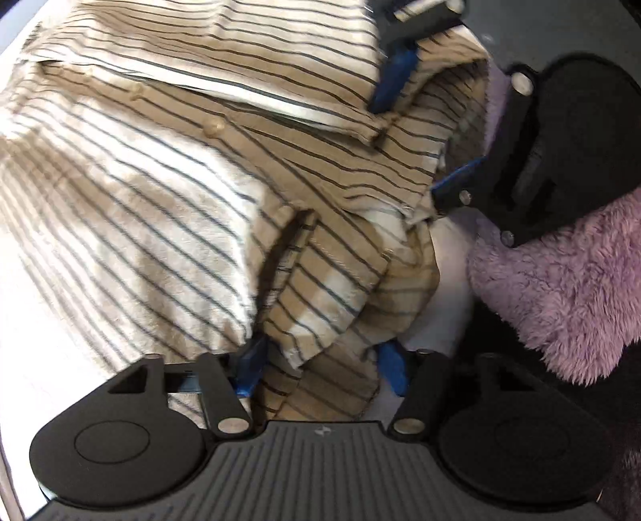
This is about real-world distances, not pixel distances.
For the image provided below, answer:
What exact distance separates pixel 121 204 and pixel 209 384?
4.38 inches

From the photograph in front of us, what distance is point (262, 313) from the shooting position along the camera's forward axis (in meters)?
0.12

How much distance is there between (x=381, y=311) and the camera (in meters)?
0.13

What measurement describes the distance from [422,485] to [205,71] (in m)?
0.19

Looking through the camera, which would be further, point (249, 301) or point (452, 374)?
point (249, 301)

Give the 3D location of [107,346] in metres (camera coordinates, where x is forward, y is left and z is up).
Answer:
(0.125, 0.113, -0.041)

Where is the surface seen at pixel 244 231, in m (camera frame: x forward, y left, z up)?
(0.123, 0.032, 0.016)

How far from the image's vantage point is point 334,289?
0.391 ft

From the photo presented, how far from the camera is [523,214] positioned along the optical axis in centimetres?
8.1

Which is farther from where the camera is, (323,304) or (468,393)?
(323,304)

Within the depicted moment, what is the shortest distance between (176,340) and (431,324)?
12.6 centimetres

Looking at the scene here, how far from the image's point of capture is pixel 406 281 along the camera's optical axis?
0.12 meters

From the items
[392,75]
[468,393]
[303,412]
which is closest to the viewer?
[468,393]

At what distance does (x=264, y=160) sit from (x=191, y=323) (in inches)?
3.22

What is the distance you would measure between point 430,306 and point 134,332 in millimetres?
151

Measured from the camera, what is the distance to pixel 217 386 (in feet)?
0.25

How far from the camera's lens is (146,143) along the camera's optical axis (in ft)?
0.43

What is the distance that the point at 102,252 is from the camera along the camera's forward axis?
12.6cm

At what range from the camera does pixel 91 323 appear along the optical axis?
127mm

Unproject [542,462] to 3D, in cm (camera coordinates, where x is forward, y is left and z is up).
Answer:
(3.8, -4.5, -3.9)

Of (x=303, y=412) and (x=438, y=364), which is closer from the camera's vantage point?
(x=438, y=364)

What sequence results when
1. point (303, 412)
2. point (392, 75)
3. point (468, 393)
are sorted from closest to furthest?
point (468, 393) → point (392, 75) → point (303, 412)

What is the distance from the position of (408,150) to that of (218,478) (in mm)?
149
